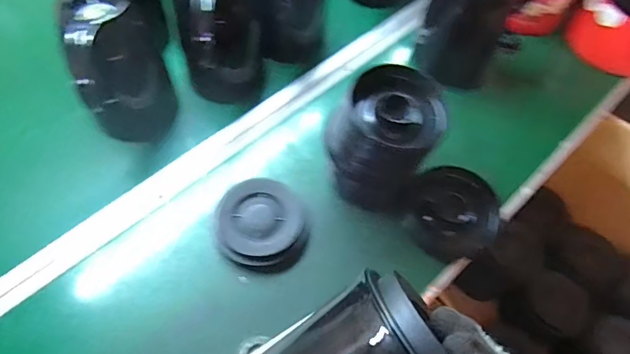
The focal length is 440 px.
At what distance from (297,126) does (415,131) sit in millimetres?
209

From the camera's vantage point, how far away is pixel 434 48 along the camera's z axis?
2.293 ft

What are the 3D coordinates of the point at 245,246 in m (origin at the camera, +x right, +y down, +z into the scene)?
(-0.088, 0.088, 0.550)

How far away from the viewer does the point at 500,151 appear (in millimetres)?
645

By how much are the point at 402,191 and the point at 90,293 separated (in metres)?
0.42

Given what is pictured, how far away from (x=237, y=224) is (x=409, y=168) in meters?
0.24

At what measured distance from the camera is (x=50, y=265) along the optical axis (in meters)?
0.55

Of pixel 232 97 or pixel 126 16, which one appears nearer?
pixel 126 16

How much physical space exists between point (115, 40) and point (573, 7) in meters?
0.77

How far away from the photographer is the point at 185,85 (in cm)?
69.2

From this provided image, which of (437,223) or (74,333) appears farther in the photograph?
(437,223)

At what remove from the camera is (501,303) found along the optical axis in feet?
2.96

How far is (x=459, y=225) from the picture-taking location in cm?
58.6

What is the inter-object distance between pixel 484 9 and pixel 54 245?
67.3cm

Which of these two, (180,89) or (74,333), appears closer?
(74,333)

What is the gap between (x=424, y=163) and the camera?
58.7 centimetres

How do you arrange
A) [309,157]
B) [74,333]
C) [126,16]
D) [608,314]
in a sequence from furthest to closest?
[608,314], [309,157], [126,16], [74,333]

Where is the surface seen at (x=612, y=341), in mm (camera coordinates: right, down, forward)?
(538, 298, 799)

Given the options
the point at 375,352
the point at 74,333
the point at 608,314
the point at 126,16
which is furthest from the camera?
the point at 608,314

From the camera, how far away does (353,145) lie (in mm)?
532

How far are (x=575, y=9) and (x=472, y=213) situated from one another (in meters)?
0.48

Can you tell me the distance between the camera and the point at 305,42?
0.75 m

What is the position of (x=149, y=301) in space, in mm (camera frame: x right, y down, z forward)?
(-199, 150, 526)
